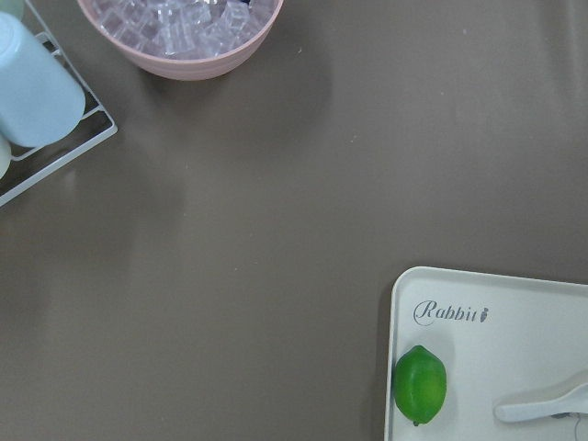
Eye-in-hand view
Seen from the camera, the spot at (146, 376) lies at a depth of forty-two centimetres.
The distance between the lens and the spot at (304, 197) is forty-nine centimetres.
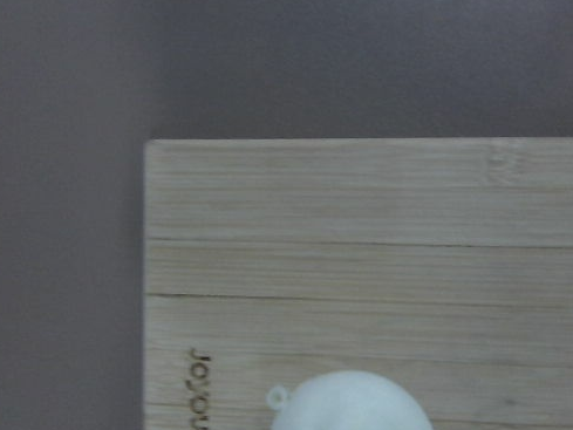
Seen from the camera, the spot at (498, 343) lies at a depth of twenty-one centimetres.
The distance between the lens and the spot at (356, 336) is twenty-one centimetres.
